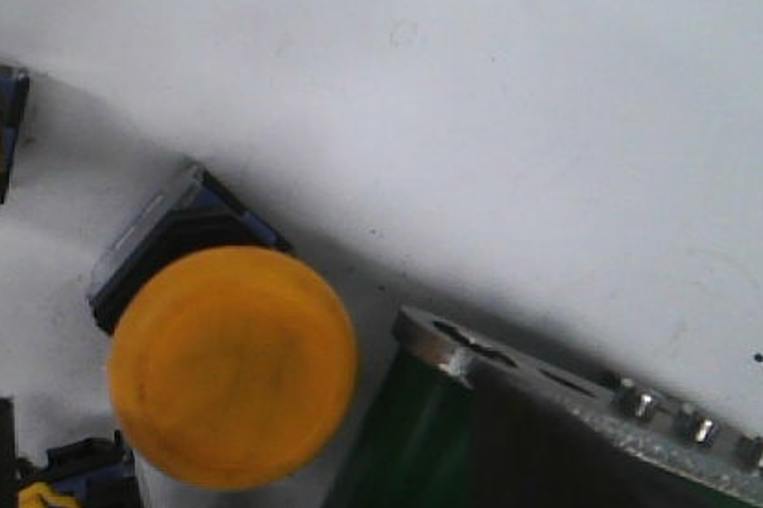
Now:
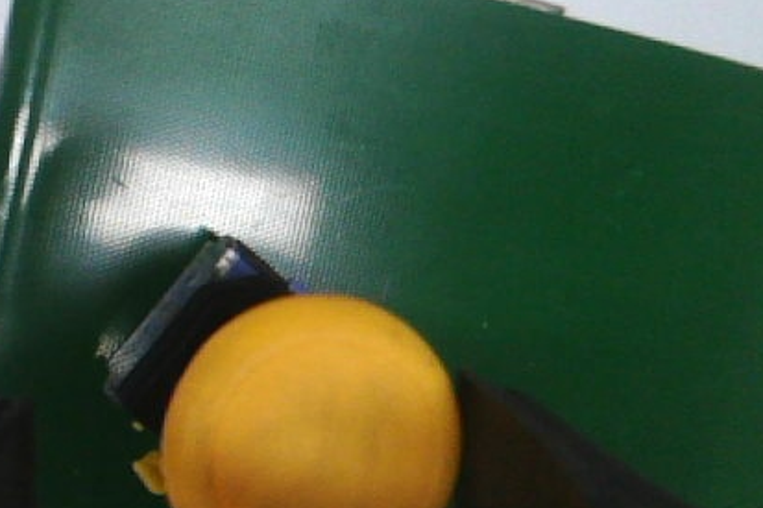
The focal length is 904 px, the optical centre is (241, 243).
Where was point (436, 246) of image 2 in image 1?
out of view
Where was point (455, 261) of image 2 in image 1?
out of view
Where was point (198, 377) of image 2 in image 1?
moved
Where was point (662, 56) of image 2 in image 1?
out of view
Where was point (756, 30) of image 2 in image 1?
out of view
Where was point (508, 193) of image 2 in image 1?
out of view
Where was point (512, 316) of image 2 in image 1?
out of view
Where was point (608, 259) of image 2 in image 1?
out of view
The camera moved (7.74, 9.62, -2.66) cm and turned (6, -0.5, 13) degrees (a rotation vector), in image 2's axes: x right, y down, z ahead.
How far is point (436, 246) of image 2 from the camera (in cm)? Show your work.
Match in image 1: out of view, so can't triangulate
Estimated depth ≈ 19.1 cm
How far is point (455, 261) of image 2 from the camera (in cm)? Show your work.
Match in image 1: out of view, so can't triangulate
Estimated depth ≈ 19.2 cm
